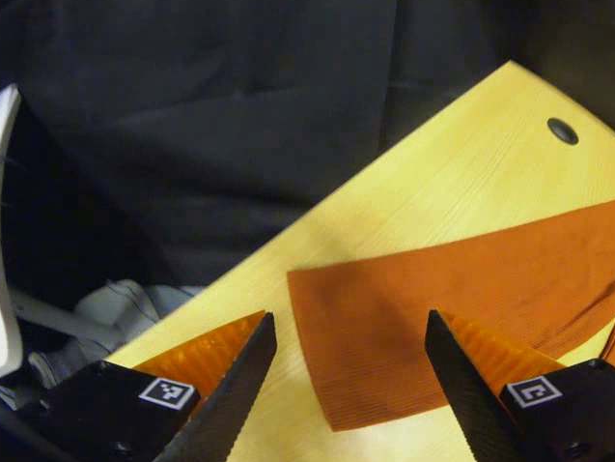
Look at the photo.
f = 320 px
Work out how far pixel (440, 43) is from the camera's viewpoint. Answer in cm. 39.9 cm
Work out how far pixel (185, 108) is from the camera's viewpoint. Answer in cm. 48.1 cm
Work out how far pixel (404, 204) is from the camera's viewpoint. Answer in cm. 22.1 cm
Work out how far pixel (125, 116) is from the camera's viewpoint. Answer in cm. 46.6 cm
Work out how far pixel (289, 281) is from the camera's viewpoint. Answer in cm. 19.3 cm
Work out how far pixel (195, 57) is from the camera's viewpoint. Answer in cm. 38.7 cm
